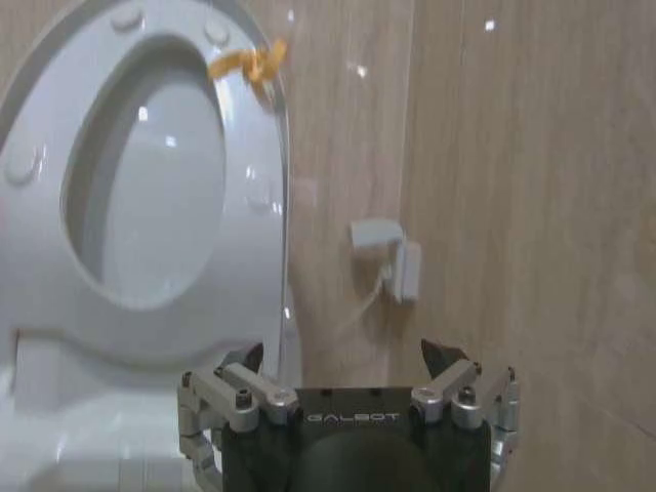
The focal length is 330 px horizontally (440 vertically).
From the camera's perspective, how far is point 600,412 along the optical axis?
0.287m

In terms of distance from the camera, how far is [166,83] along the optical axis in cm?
49.1

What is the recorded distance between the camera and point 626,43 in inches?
11.21

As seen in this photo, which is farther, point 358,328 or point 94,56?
point 358,328

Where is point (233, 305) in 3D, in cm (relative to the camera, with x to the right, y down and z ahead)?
(-11.5, 4.7, 38.9)

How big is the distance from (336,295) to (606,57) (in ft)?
1.698

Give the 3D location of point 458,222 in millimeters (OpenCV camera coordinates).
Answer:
(212, -37, 543)

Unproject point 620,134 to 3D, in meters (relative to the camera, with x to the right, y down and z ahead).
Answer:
(0.254, -0.078, 0.284)

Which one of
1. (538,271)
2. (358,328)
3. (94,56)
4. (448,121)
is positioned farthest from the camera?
(358,328)

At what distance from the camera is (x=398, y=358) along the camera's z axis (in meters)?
0.721

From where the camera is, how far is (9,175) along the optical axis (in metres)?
0.386

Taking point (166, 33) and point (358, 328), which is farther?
point (358, 328)

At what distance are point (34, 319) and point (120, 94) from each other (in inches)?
9.71

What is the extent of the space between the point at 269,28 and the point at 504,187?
0.562 meters

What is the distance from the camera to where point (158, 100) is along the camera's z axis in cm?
48.9

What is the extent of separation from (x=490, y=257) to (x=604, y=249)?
163 millimetres

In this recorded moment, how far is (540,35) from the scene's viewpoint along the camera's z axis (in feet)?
1.264

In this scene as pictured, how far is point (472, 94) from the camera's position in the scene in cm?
52.4

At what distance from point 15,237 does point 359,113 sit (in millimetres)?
605

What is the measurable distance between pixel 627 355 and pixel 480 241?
0.744 ft

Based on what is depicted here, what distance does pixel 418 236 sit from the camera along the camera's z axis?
0.688 metres

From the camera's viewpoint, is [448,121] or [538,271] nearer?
[538,271]

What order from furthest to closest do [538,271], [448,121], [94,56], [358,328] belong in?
[358,328] > [448,121] > [94,56] > [538,271]
